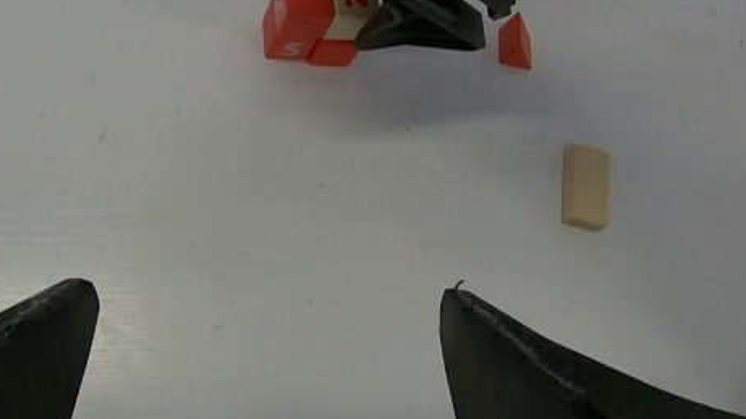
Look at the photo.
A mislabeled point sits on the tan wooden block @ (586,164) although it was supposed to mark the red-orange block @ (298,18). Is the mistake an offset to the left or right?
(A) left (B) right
B
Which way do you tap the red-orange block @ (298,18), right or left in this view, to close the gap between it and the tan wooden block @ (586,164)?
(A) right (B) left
A
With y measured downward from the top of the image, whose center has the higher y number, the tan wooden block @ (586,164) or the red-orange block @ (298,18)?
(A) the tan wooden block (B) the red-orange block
A
